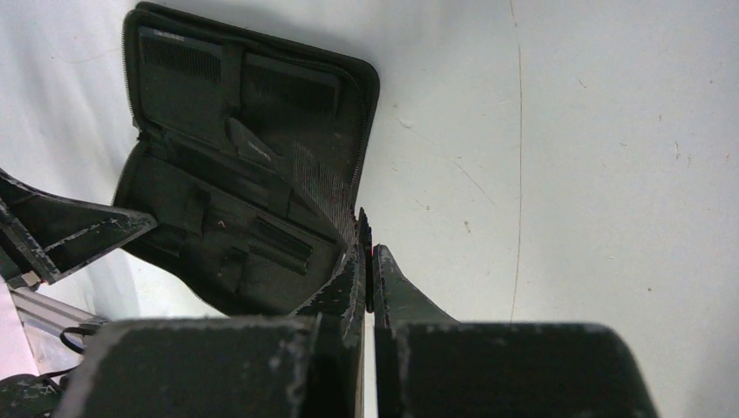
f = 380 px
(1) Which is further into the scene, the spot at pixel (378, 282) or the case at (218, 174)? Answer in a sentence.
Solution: The case at (218, 174) lies farther out.
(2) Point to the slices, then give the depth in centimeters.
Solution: I can't see the slices here.
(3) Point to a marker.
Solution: I can't find the marker in this picture.
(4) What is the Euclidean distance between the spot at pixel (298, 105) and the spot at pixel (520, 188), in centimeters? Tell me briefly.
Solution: Around 14.0 centimeters.
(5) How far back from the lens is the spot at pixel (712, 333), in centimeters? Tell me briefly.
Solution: 18.2 centimeters.
